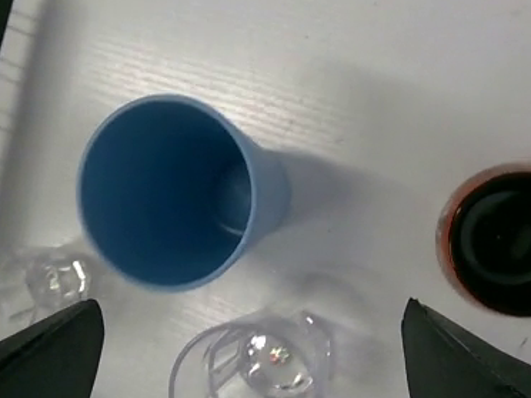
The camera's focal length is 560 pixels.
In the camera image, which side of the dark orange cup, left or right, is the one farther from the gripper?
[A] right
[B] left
A
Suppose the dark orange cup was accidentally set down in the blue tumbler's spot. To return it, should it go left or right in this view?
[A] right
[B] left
A
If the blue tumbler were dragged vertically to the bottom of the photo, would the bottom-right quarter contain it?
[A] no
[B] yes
A
